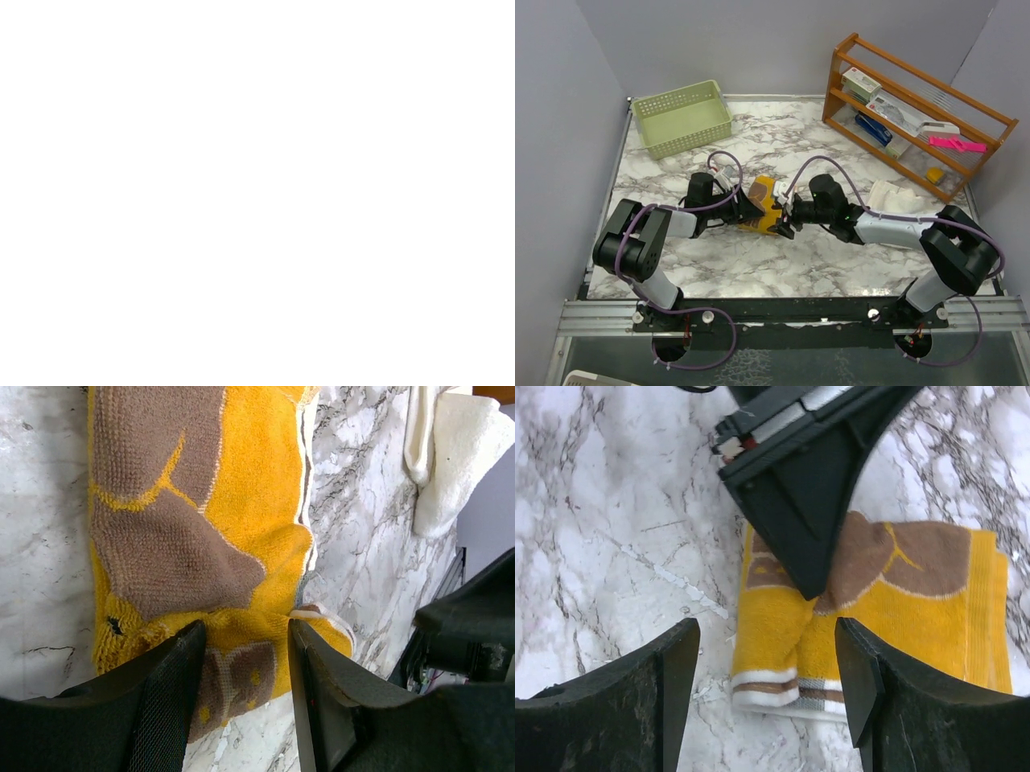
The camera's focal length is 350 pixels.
Would the gripper still be short of the yellow towel at pixel <923, 619> after advancing 30 millimetres in the direction it points? Answer yes or no. yes
For the next grasp on the yellow towel at pixel <923, 619>, shift left or shift right? right
